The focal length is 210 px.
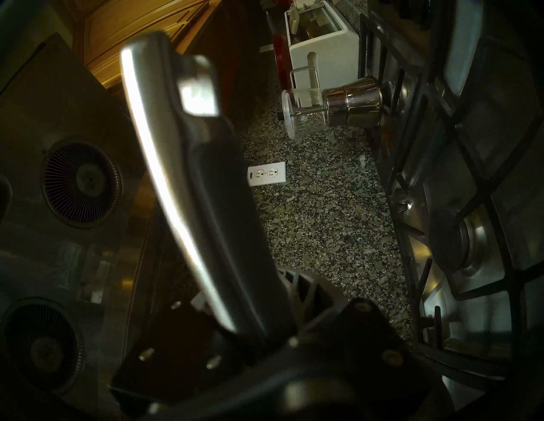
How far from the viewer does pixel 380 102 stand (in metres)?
0.35

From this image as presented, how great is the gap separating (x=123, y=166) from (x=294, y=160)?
481 millimetres

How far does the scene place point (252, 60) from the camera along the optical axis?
0.93 metres

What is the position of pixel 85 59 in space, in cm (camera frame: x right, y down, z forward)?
(-116.7, -95.1, 98.0)

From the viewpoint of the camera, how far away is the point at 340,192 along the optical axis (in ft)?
1.65

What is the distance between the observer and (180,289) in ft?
1.60

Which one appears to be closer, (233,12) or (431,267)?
(431,267)

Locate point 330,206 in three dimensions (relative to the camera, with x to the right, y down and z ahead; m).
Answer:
(0.148, -0.005, 0.491)

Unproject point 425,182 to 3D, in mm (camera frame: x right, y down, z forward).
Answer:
(211, -35, 256)

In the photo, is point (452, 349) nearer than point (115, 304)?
Yes

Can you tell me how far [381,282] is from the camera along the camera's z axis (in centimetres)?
38.8

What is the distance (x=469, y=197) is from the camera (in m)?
0.16

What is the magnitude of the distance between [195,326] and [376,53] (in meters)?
0.47

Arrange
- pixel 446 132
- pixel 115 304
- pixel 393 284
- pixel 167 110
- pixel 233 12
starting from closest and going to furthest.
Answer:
1. pixel 167 110
2. pixel 446 132
3. pixel 393 284
4. pixel 115 304
5. pixel 233 12

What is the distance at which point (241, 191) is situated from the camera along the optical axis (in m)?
0.06

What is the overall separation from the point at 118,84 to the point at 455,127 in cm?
74.0

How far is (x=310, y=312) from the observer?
0.254 ft

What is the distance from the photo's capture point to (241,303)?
0.208ft

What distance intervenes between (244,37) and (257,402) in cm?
144.7

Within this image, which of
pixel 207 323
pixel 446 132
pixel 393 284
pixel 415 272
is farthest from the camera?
pixel 393 284

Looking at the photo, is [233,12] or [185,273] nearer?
[185,273]

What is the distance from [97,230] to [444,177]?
0.65m

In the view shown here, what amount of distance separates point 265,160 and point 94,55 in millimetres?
1366
